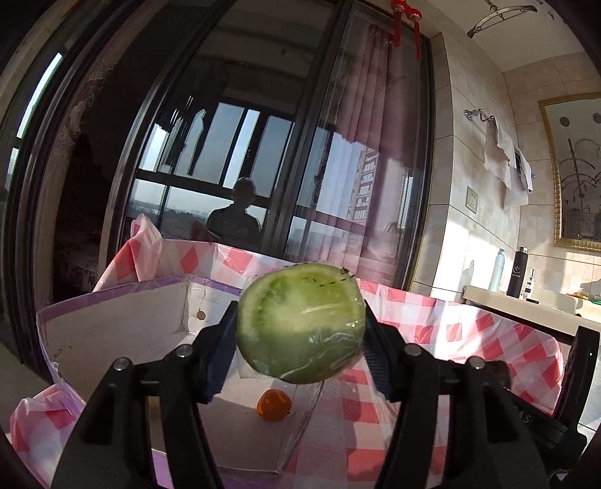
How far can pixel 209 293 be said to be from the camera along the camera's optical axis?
39.1cm

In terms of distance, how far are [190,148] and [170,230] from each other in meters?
0.27

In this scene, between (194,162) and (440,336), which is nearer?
(440,336)

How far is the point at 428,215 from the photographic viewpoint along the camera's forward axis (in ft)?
2.57

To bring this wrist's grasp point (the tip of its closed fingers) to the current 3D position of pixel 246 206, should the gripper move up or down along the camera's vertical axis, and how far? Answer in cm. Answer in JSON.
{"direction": "up", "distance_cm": 16.2}

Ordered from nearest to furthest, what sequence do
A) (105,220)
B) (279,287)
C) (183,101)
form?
1. (279,287)
2. (105,220)
3. (183,101)

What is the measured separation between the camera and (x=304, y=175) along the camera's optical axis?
0.69 m

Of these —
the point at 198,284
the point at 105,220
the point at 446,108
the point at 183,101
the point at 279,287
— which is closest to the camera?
the point at 279,287

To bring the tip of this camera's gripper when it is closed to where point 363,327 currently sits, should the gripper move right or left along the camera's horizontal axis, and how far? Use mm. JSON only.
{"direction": "right", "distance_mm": 29}

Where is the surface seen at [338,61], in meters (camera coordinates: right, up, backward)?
(0.155, 0.745, -0.693)

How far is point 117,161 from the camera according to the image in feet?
1.85

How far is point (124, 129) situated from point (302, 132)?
24.45 inches

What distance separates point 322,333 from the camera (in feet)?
0.31

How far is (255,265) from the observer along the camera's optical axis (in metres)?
0.57

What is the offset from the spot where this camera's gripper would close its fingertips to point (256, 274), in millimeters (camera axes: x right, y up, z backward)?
(-105, -28, -432)

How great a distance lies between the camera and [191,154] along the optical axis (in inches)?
25.26

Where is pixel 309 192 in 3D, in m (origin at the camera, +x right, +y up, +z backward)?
(0.032, 0.175, -0.709)

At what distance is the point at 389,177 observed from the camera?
83.6cm

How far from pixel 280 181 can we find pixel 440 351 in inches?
26.90

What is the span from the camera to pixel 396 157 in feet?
2.71

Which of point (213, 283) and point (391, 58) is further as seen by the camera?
point (391, 58)

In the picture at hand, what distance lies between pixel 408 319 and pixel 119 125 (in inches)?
44.16

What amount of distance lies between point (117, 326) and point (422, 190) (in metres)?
0.98

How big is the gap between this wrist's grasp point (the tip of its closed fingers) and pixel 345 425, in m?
0.25

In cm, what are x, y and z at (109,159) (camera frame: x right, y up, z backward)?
(-65.4, 30.6, -55.5)

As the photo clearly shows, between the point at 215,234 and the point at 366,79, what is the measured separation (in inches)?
33.33

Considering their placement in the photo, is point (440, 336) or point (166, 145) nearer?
point (440, 336)
